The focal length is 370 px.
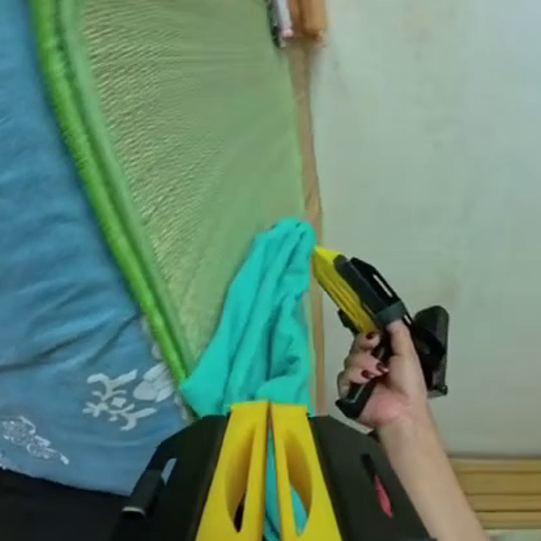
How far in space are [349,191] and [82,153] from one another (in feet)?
5.235

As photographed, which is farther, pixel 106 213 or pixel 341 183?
pixel 341 183

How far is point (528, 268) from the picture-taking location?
169.2cm

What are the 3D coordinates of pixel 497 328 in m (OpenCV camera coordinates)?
(1.312, 0.241, 1.911)

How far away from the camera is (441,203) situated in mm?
1651

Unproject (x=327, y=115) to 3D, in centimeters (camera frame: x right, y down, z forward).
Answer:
(23.2, -67.6, 157.3)

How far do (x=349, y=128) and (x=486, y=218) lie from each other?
0.746 metres

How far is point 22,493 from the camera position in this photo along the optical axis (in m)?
0.489

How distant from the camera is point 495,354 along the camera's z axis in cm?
200.8

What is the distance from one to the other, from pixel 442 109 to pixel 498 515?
2750 millimetres

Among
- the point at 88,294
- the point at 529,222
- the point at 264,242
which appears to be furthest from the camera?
the point at 529,222

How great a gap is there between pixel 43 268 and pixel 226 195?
31.0 cm

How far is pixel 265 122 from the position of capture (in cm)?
79.9

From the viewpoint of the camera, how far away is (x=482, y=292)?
182.1 centimetres

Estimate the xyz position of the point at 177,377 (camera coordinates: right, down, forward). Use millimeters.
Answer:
(-85, 92, 317)

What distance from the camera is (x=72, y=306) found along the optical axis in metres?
0.258

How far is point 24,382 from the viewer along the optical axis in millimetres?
299

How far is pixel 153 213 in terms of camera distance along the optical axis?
11.60 inches

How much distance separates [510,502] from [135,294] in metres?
3.213

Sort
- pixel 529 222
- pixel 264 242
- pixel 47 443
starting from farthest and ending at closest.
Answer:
pixel 529 222, pixel 264 242, pixel 47 443

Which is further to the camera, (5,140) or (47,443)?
(47,443)

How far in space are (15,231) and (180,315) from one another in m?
0.160

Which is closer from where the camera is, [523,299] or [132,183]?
[132,183]
